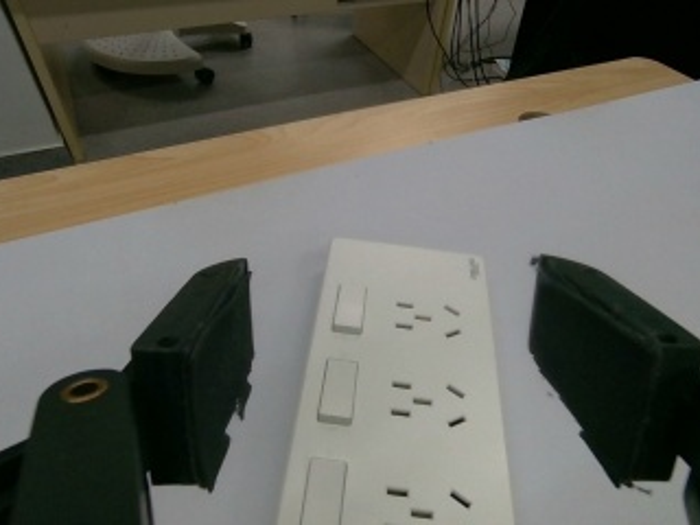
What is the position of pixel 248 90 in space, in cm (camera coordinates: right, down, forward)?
(-34.9, -58.9, 162.2)

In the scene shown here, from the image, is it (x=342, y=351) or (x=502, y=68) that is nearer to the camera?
(x=342, y=351)

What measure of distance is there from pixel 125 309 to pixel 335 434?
0.445 feet

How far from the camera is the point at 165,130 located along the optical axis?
4.687 feet

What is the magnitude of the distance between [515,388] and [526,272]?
83 millimetres

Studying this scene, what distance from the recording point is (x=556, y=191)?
1.149ft

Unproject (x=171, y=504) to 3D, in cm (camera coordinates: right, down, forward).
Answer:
(-7.1, 9.7, 18.8)

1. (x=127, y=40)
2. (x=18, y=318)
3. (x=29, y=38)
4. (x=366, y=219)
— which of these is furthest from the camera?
(x=127, y=40)

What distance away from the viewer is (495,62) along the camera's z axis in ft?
5.76

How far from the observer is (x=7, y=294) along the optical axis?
25.0cm

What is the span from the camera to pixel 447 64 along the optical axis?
66.45 inches

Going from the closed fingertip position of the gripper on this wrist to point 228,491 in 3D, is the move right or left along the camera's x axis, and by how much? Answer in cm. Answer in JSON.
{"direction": "left", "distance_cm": 5.8}

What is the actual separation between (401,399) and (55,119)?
1.33 meters

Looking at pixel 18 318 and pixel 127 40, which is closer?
pixel 18 318

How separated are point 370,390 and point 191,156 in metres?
0.26

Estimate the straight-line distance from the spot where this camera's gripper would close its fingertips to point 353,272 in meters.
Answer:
0.13

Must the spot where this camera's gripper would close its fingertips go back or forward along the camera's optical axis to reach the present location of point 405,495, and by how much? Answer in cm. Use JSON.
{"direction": "forward", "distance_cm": 6.1}

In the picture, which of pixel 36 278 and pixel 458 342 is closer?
pixel 458 342

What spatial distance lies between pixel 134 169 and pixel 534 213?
0.30 meters

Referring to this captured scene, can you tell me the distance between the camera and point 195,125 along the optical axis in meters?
1.45

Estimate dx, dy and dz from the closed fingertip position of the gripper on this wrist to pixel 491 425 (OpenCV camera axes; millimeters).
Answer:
(50, 60, 83)

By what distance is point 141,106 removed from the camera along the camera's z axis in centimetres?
150.8

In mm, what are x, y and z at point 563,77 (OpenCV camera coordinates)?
(236, -205, 526)

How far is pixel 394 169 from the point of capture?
0.35 metres

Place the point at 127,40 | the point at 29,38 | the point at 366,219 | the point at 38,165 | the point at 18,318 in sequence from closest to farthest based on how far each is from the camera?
the point at 18,318
the point at 366,219
the point at 29,38
the point at 38,165
the point at 127,40

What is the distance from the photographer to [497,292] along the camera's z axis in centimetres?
27.9

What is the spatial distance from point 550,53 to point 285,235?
1.32m
